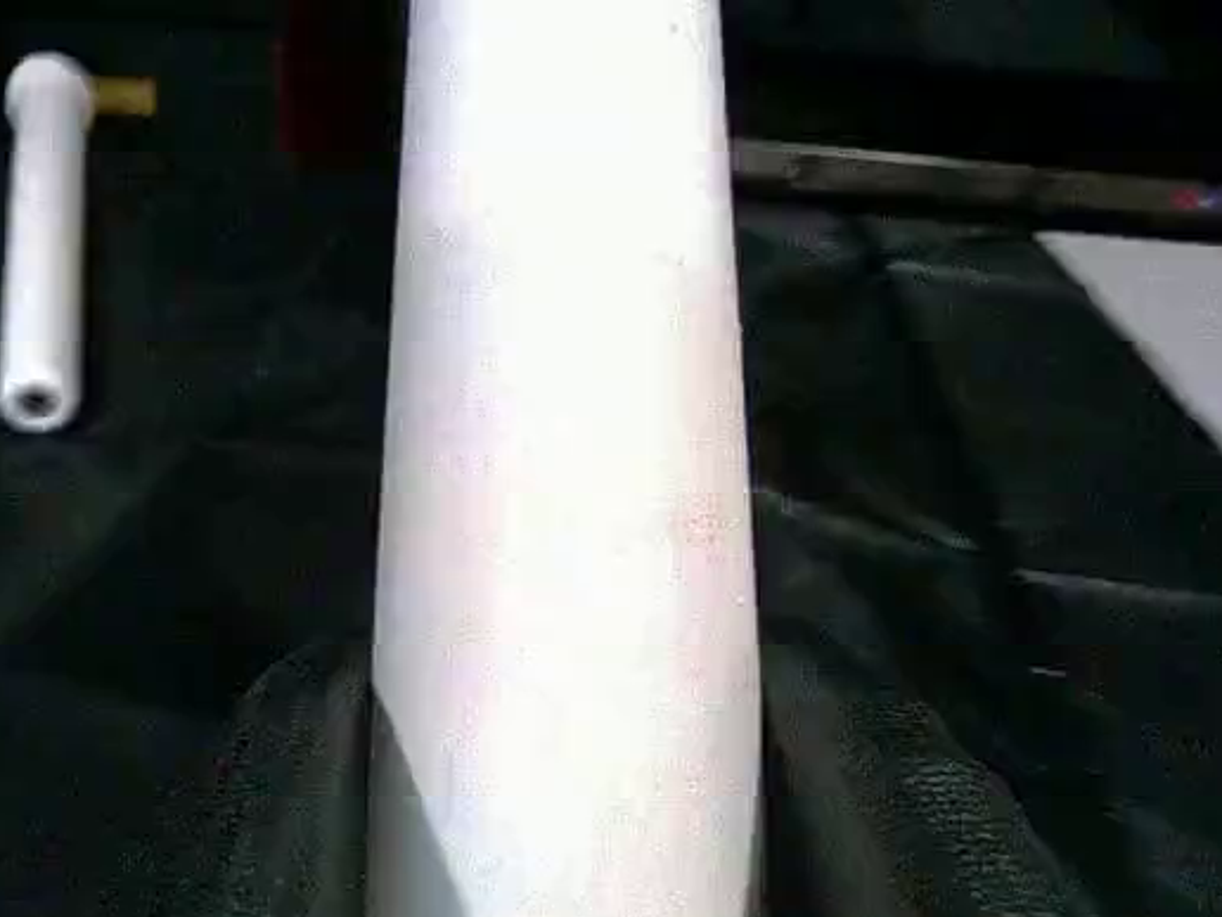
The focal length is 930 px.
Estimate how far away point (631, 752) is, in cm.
8.2
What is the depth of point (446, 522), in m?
0.090
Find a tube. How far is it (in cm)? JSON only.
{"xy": [564, 806], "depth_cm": 8.0}
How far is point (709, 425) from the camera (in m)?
0.094
